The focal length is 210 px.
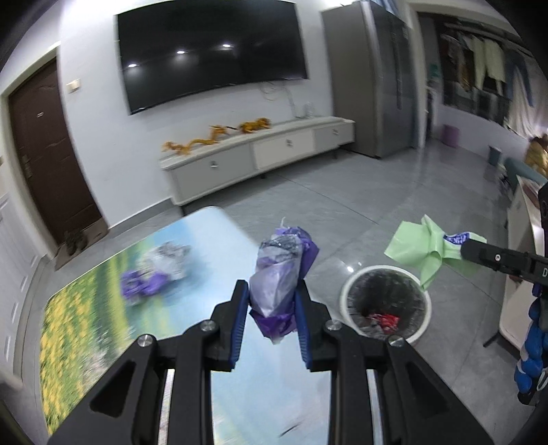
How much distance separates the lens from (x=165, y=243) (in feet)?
1.088

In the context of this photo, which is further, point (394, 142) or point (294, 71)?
point (394, 142)

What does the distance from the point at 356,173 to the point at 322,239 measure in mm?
943

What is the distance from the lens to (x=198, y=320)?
0.870ft

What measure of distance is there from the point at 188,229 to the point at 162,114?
127.5 cm

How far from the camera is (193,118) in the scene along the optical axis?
134.7 cm

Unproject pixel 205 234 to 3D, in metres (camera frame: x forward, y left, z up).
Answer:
(0.423, 0.137, -0.009)

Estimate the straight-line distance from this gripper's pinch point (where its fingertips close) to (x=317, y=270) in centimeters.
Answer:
80.8

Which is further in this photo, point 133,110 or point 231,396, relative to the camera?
point 133,110

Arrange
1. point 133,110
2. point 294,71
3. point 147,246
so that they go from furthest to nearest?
point 294,71, point 133,110, point 147,246

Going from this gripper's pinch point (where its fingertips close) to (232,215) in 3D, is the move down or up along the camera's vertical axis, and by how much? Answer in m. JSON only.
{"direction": "up", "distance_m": 0.131}

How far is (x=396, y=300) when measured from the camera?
1.626ft

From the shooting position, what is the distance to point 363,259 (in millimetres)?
902

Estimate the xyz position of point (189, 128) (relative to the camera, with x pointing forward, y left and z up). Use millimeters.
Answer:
(1374, 620, 771)

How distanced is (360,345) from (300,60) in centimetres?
213.6

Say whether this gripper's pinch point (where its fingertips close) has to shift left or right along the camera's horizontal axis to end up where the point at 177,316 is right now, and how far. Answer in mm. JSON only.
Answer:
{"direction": "left", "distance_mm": 138}

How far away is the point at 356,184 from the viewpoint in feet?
4.910

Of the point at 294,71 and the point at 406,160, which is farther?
the point at 406,160

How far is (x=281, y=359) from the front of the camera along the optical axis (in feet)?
0.693

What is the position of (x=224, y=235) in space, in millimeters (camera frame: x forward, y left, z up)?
(412, 93, -9)

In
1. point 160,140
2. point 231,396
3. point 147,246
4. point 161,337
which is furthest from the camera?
point 160,140

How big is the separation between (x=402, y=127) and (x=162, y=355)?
2716mm

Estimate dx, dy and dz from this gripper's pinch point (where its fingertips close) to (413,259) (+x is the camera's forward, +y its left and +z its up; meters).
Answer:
(0.040, -0.140, 0.007)

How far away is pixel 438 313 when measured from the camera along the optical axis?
0.594 metres

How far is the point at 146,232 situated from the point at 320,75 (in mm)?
2215

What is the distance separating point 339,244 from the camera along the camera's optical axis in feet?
3.305

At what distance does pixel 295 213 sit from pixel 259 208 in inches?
9.90
